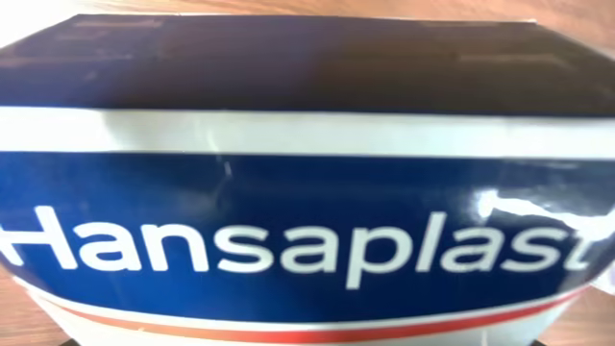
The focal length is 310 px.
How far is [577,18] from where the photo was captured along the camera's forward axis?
0.876 feet

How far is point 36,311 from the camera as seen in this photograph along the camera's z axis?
0.214m

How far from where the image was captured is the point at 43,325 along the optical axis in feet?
0.714

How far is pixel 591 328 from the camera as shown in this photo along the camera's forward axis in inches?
14.94

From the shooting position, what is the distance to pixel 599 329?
38.4cm

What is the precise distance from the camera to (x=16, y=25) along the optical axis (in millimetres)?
175

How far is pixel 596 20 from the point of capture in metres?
0.272

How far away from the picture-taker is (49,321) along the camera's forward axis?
0.715 ft

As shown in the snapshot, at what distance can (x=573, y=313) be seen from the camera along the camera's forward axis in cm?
36.4
